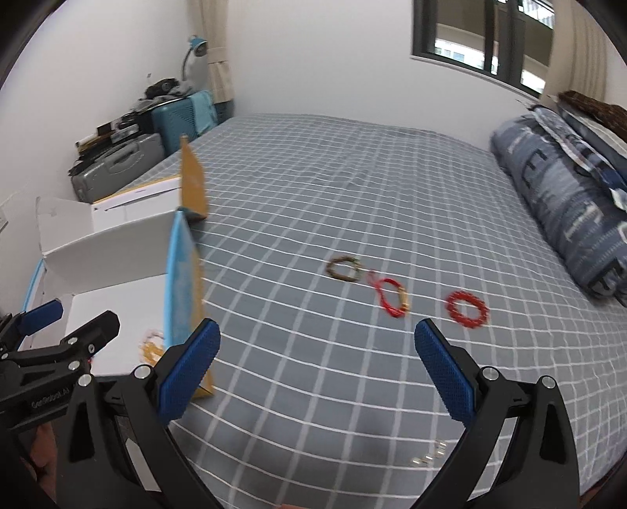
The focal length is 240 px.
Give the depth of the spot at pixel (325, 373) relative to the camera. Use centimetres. 26.7 centimetres
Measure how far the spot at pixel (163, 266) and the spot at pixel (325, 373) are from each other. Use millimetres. 314 millimetres
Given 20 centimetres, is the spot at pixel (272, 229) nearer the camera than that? No
